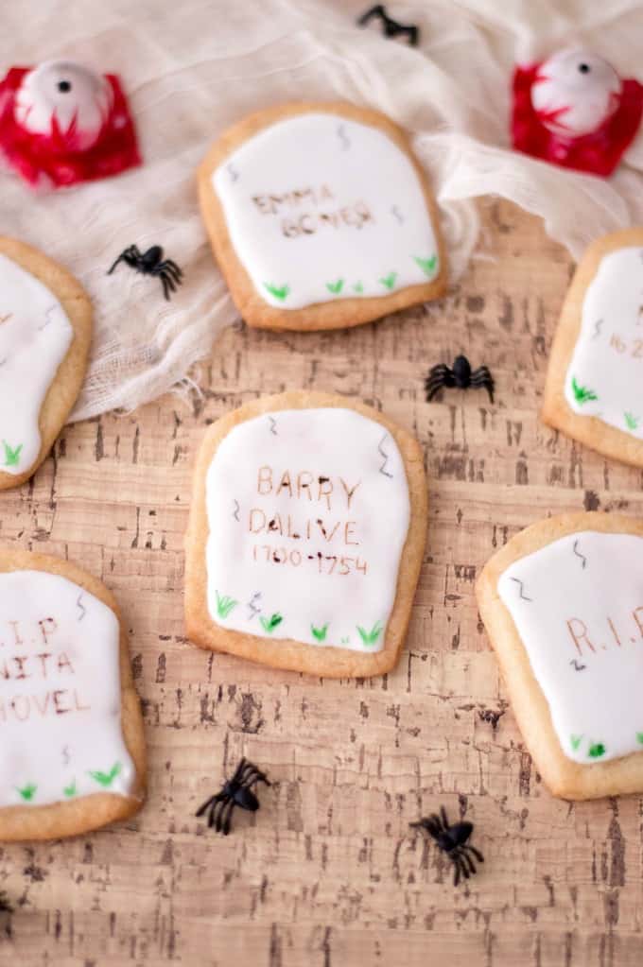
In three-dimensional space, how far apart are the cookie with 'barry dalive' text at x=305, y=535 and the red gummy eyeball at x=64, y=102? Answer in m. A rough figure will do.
0.16 meters
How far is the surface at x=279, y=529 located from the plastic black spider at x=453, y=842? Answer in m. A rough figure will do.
0.11 meters
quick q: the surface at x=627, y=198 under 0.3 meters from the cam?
no
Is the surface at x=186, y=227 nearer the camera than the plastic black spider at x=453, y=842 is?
no
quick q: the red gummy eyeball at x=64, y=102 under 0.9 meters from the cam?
yes
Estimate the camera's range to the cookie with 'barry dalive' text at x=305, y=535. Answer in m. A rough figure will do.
0.50 meters
